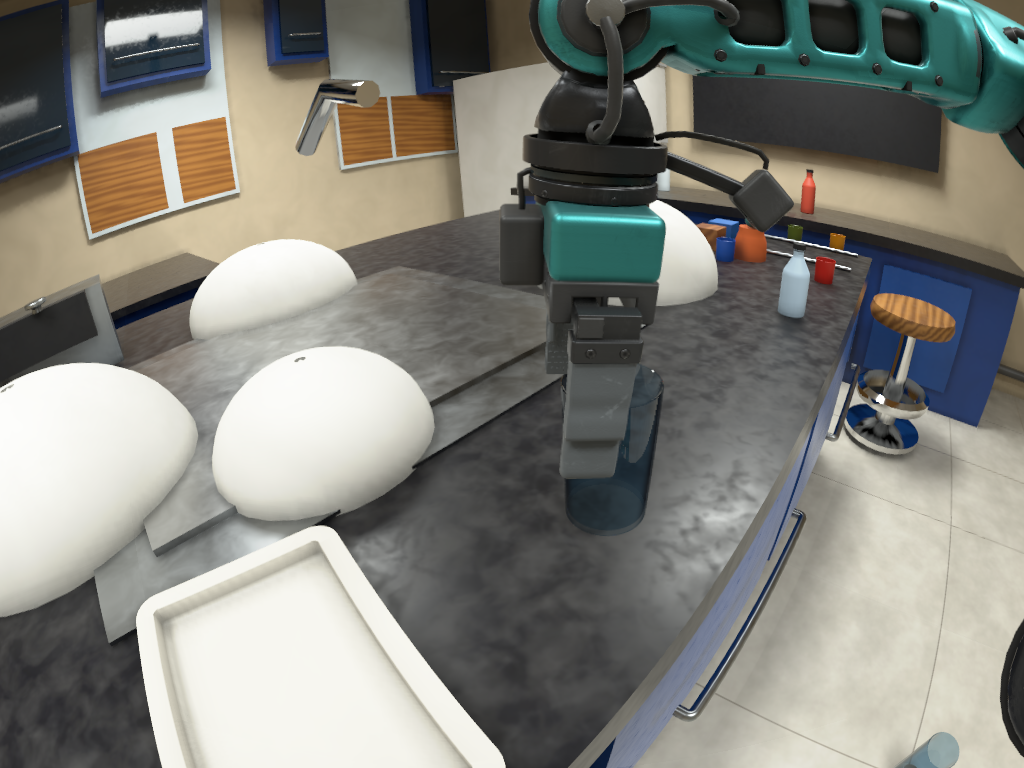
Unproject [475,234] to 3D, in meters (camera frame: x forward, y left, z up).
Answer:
(2.075, 0.158, 0.648)

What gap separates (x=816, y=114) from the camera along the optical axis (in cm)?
254.0

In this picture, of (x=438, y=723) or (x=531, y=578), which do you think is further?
(x=531, y=578)

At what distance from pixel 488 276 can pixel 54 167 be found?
125.85 inches

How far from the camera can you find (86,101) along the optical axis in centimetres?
201.7

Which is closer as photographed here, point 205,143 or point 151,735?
point 151,735

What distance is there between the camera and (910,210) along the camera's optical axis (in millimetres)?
2410

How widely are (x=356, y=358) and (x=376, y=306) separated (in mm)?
596

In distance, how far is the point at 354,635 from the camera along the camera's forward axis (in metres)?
0.416

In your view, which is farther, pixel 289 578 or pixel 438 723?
pixel 289 578

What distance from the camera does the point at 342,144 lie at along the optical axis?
11.833 ft

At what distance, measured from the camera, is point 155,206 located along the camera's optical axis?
267.5 centimetres

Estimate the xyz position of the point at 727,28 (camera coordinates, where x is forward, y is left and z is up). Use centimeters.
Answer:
(15.5, -9.0, 14.8)

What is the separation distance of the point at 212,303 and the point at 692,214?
108.99 inches

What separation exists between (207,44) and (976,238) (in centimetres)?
531.0

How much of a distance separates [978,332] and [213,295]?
344.7 cm

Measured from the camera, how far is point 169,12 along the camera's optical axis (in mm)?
2045

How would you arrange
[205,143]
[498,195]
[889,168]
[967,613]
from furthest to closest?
[498,195], [205,143], [889,168], [967,613]

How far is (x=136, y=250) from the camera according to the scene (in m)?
2.695

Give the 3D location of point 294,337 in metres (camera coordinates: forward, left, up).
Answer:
(1.082, 0.510, 0.109)

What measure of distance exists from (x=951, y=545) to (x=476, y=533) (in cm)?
207.4

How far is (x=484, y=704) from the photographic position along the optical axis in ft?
1.172

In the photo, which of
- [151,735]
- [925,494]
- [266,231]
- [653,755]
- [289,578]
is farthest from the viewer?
[266,231]
